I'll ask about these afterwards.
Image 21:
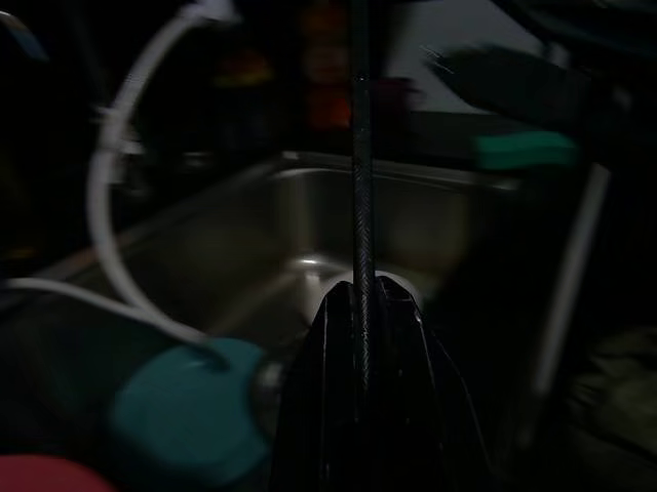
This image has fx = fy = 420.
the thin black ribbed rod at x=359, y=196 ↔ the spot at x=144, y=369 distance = 52 centimeters
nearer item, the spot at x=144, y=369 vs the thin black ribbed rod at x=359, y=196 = The thin black ribbed rod at x=359, y=196
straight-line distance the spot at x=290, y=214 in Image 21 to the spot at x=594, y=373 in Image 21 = 71 centimeters
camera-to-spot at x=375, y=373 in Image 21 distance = 8 centimeters
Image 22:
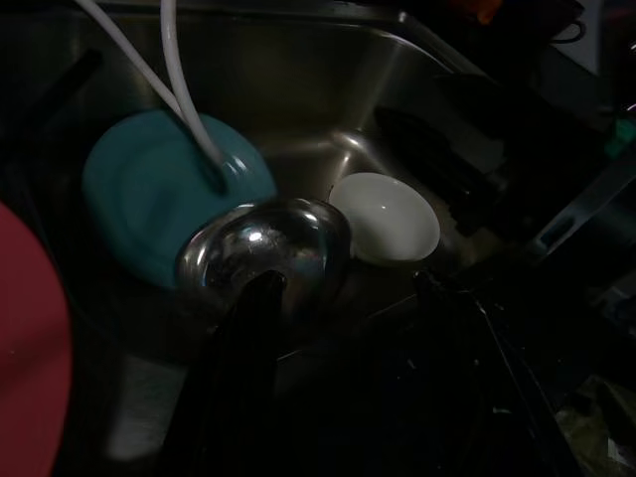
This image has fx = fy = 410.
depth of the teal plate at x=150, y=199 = 43 centimeters
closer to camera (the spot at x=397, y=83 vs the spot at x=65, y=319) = The spot at x=65, y=319
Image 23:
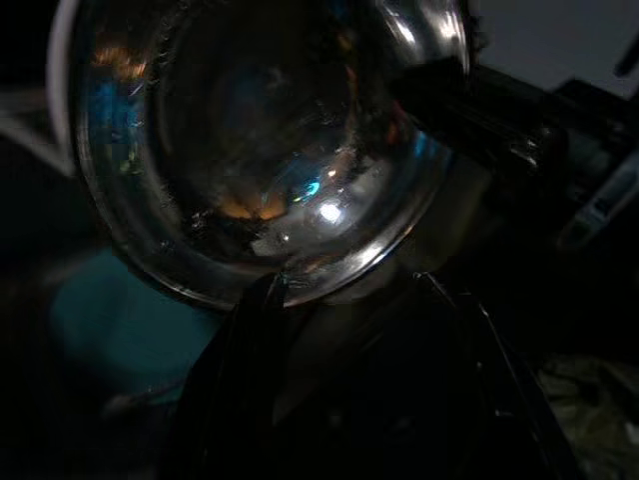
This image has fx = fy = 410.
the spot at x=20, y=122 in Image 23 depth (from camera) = 36 centimeters
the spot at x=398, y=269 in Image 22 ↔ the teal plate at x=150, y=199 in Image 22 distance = 30 centimeters
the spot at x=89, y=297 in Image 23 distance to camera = 44 centimeters
